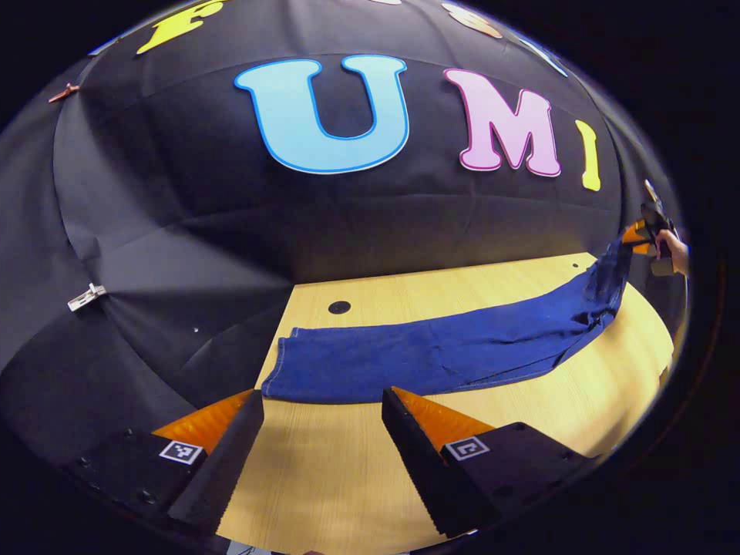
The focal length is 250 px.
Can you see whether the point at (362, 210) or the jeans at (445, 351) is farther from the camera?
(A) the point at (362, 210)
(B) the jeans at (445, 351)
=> (A) the point at (362, 210)
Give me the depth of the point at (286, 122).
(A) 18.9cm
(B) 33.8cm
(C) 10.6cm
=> (B) 33.8cm
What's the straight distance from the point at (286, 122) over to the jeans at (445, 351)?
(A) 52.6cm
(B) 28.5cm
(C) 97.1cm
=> (A) 52.6cm
